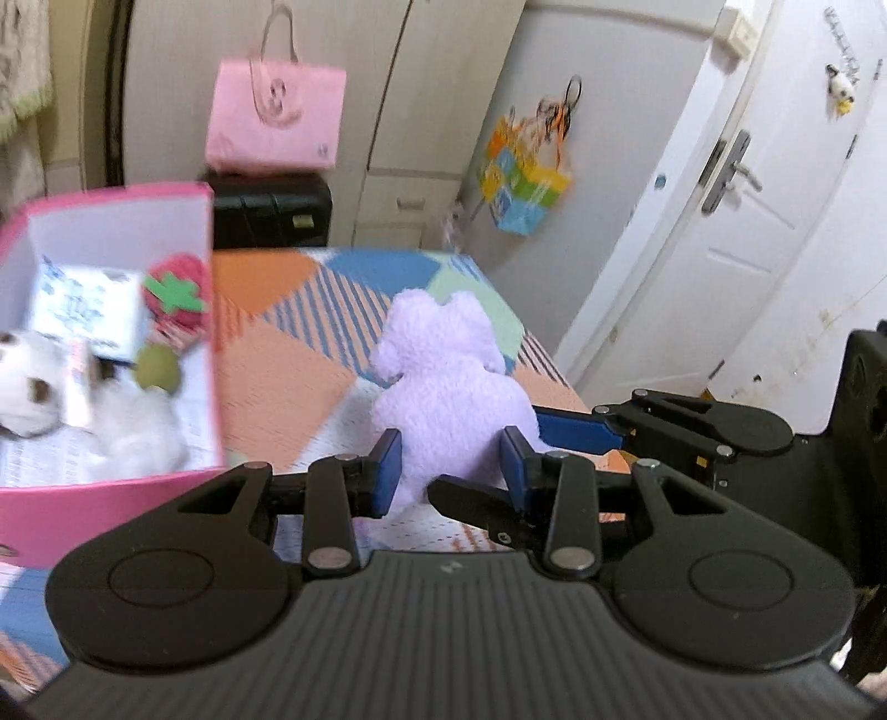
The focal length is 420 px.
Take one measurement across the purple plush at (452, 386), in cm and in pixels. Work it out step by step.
Actual size: about 5.5 cm
Edges: (372, 408), (504, 373)
Apparent size = sqrt((504 - 372)^2 + (408 - 373)^2) = 137 px
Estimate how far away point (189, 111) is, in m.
0.728
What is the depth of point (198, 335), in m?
0.298
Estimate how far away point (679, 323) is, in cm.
104.1
